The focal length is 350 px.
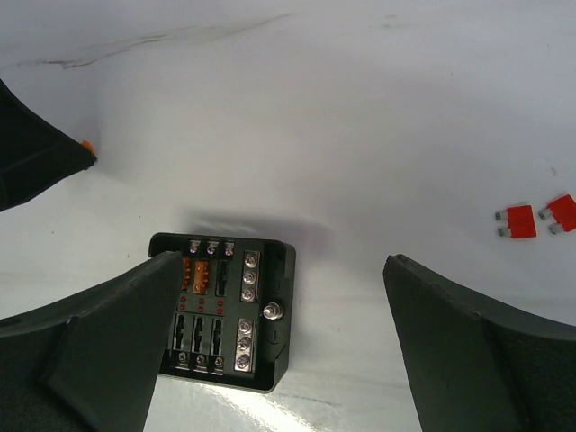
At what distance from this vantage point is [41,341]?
6.4cm

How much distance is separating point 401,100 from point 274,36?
0.104 metres

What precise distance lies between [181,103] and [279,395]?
218 millimetres

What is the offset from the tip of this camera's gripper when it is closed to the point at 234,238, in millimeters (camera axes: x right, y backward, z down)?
(-29, -69, -5)

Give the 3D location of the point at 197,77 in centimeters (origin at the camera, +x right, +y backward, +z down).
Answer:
(-7.0, -26.6, -10.6)

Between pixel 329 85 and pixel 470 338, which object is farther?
pixel 329 85

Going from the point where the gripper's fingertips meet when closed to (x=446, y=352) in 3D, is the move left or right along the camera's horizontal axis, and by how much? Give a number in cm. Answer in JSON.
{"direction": "right", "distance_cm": 4.7}

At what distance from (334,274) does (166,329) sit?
0.120 meters

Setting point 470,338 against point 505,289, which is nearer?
point 470,338

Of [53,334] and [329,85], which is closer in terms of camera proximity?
[53,334]

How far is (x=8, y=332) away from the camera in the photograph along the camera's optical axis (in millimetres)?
64

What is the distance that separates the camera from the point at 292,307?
22.8 centimetres

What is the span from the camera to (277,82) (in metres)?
0.251

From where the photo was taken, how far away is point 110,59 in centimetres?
28.6

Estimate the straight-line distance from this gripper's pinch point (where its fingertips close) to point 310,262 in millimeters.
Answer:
84

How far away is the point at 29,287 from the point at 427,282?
299 mm

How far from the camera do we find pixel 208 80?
10.38 inches

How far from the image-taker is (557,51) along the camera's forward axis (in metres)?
0.214

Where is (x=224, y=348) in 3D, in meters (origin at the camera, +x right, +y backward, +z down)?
(-0.039, -0.208, 0.077)

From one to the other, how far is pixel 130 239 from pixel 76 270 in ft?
0.167

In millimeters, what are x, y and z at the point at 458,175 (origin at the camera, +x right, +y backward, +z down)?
(104, -217, -26)

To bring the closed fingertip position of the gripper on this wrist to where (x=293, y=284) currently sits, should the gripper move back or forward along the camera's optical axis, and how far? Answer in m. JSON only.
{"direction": "forward", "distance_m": 0.081}

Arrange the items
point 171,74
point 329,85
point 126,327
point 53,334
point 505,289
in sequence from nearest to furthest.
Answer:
point 53,334
point 126,327
point 505,289
point 329,85
point 171,74

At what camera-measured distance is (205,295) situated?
8.47 inches

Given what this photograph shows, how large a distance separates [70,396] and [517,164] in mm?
239

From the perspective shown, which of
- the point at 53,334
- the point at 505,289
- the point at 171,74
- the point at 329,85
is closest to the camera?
the point at 53,334

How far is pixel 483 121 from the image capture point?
0.716 ft
